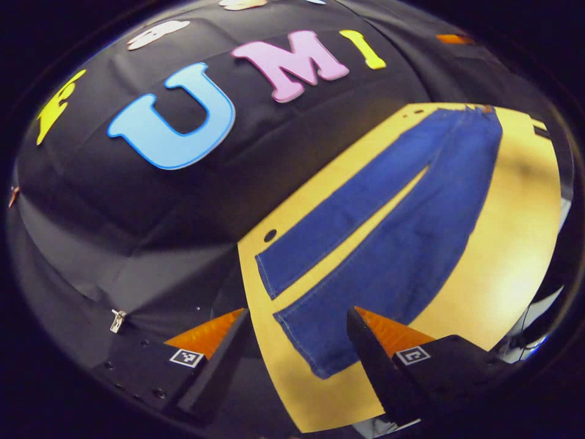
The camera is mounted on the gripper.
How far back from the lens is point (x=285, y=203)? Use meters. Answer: 0.794
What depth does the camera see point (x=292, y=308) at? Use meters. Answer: 0.349
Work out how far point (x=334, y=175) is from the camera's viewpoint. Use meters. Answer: 0.696
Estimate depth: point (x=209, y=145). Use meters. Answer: 0.508
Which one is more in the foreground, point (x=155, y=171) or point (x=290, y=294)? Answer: point (x=290, y=294)
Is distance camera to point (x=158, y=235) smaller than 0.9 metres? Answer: yes
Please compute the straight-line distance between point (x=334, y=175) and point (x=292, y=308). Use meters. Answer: 0.542
